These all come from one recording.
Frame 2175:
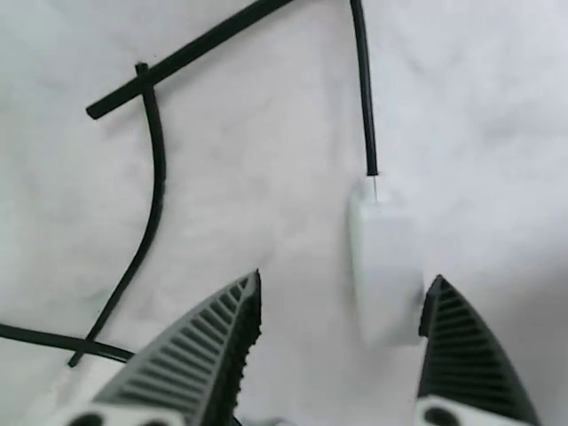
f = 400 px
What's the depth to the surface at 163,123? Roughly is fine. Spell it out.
thirteen centimetres
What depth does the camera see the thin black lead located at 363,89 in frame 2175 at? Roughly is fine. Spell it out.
thirteen centimetres
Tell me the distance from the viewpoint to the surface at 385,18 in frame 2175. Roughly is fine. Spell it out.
twelve centimetres
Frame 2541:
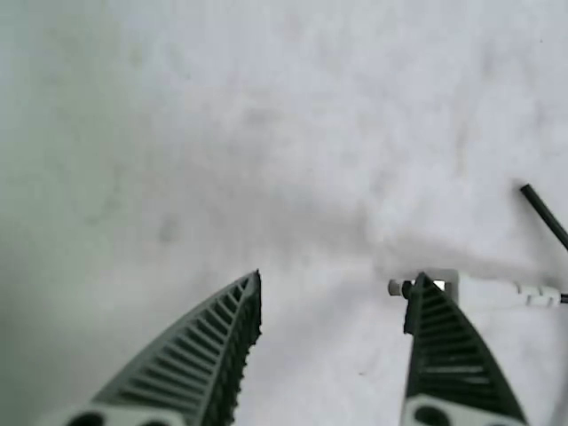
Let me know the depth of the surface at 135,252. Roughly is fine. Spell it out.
fourteen centimetres
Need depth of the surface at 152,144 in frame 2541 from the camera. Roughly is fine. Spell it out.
fourteen centimetres
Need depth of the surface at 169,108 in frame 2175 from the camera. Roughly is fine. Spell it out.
thirteen centimetres
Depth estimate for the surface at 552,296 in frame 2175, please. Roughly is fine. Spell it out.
sixteen centimetres
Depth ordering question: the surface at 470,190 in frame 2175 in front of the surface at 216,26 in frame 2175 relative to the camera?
no
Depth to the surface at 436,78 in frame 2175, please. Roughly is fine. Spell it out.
thirteen centimetres
